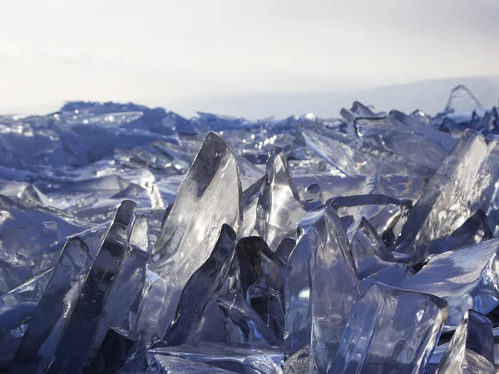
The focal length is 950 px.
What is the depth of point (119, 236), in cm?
229.7
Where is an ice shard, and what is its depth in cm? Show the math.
Pixel: (191, 231)
Edges: (145, 339), (228, 146)
Apparent size = √((228 - 145)² + (339 - 146)²) = 210 px
Actual size ≈ 52.0 cm
Distance = focal length · actual size / apparent size = 950 · 52.0 / 210 = 235.2 cm
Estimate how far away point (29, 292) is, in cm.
244.3
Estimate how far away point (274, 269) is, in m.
2.327
